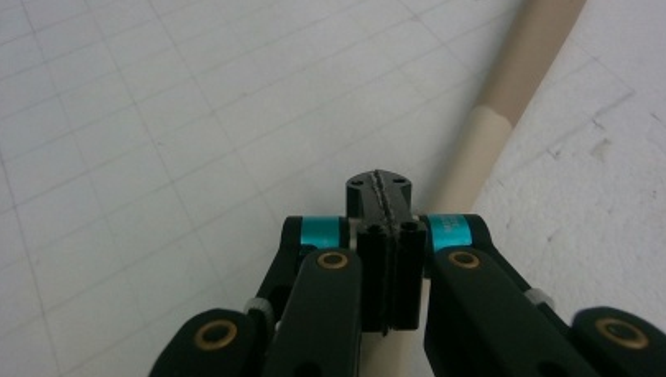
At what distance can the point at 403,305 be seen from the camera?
2.99 inches

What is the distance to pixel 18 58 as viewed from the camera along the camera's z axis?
0.147 metres

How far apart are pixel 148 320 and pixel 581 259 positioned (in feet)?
0.438

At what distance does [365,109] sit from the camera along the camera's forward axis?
134 millimetres

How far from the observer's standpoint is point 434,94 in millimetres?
137

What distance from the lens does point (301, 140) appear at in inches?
5.08

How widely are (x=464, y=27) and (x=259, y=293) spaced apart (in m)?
0.141

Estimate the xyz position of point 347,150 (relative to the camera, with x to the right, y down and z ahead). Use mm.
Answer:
(5, -13, 127)

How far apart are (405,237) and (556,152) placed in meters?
0.088

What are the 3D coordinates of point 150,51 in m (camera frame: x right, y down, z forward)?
(-0.075, -0.056, 0.148)

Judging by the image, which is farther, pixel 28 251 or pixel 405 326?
pixel 28 251

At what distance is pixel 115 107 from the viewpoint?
136 mm

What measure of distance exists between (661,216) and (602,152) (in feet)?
0.090

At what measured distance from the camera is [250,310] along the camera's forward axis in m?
0.064

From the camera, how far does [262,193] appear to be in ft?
0.397

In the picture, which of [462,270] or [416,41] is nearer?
[462,270]

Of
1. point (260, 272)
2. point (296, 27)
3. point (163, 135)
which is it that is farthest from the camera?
point (296, 27)
